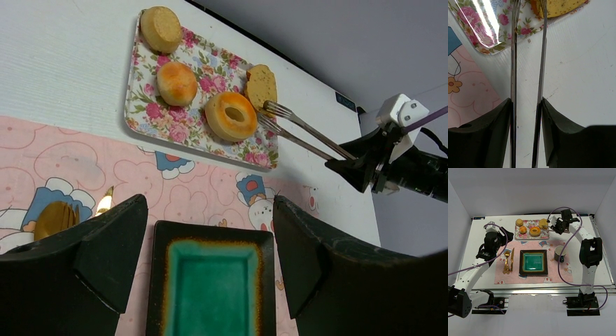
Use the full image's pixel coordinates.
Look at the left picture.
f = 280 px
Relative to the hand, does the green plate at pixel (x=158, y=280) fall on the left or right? Left
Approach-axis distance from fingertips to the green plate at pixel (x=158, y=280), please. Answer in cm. Approx. 2.4 cm
